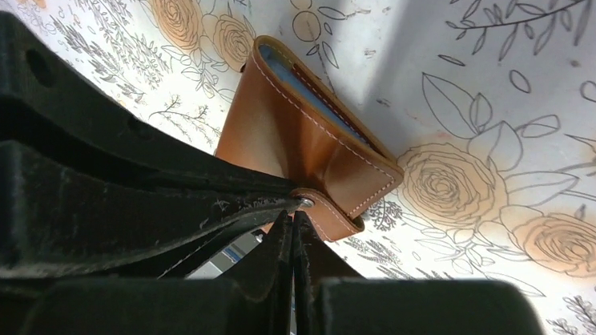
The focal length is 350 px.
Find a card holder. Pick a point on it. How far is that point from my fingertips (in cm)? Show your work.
Where the fingertips would meet: pixel (293, 217), depth ≈ 14.9 cm
Card holder: pixel (295, 138), depth ≈ 13.9 cm
Forward = object depth − fingertip depth = 13.9 − 14.9 = -1.0 cm
Right of the fingertips ≈ 0.1 cm
Down from the fingertips ≈ -3.3 cm
Total distance = √(forward² + right² + down²) = √((-1.0)² + 0.1² + (-3.3)²) = 3.4 cm
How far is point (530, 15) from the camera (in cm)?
8.3
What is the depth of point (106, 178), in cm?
8.9
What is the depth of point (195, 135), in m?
0.230
